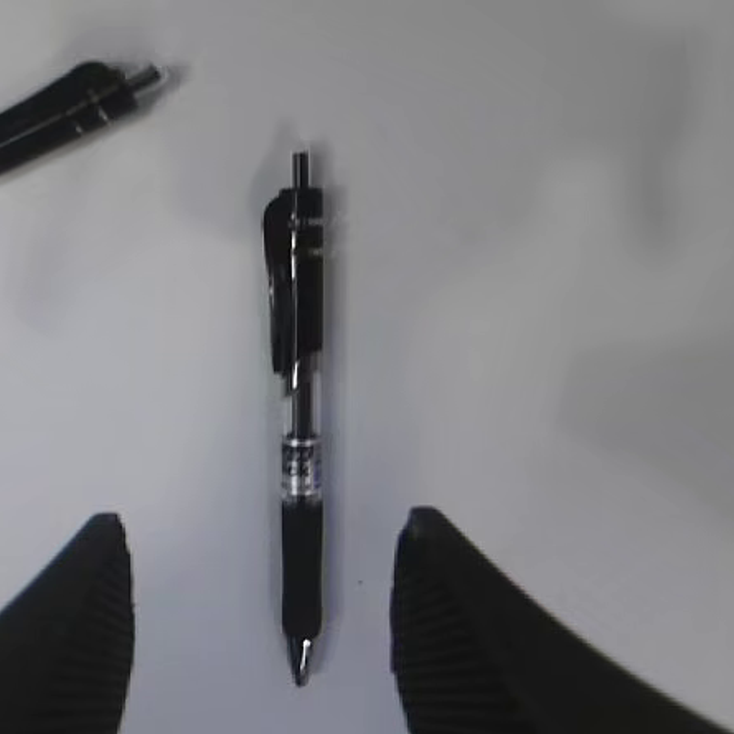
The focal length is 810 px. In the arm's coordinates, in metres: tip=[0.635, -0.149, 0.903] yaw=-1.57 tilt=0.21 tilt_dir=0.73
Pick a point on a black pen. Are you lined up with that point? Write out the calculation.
Black pen: at (301, 413)
Spot straight below the gripper: (300, 364)
Offset right in the picture ≈ 0.000 m
Offset up in the picture ≈ -0.014 m
Picture right, in the arm's axes = (cos(yaw), sin(yaw)) = (cos(-1.57), sin(-1.57)) = (0.001, -1.000)
Picture up, in the arm's axes = (-sin(yaw), cos(yaw)) = (1.000, 0.001)
Move = offset right × picture right + offset up × picture up = 0.000 × (0.001, -1.000) + (-0.014) × (1.000, 0.001) = (-0.014, 0.000) m
Goal = tip + move = (0.635, -0.149) + (-0.014, 0.000) = (0.621, -0.149) m
Length of the move = √((-0.014)² + 0.000²) = 0.014 m
Lined up (within 0.02 m)? 0.014 < 0.02, so yes
